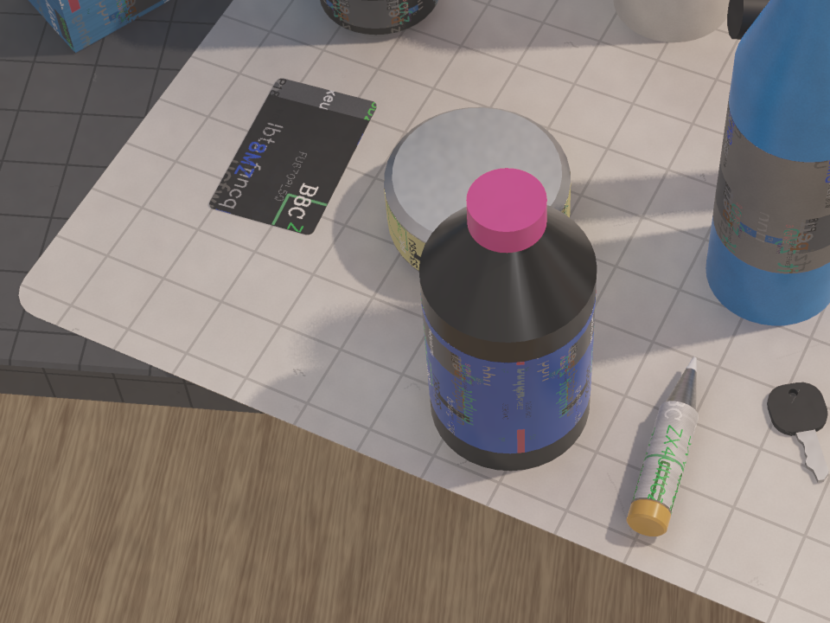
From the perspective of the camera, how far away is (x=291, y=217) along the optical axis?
2.775ft

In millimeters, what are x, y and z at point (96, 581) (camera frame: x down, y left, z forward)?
(216, 256, 1439)

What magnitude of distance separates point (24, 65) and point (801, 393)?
422 mm

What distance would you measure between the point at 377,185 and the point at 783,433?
226 mm

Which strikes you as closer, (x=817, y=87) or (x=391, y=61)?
(x=817, y=87)

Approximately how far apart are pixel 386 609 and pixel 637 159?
0.65 metres

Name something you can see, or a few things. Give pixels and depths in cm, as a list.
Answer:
- marker [666,458]: 74.4 cm
- card [293,156]: 86.7 cm

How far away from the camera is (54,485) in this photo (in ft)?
4.89

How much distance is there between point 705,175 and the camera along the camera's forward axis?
33.39 inches

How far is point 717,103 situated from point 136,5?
0.30m

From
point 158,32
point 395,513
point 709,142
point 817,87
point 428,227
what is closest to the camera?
point 817,87

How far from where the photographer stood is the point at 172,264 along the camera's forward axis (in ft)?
2.74

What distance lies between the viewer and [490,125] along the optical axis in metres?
0.83

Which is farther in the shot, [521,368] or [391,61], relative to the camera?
[391,61]

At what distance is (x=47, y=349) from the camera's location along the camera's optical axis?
0.81 m

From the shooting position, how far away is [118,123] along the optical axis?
2.908 feet

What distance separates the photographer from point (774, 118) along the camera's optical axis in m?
0.69

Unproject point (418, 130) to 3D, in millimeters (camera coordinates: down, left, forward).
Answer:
(-84, -2, 827)
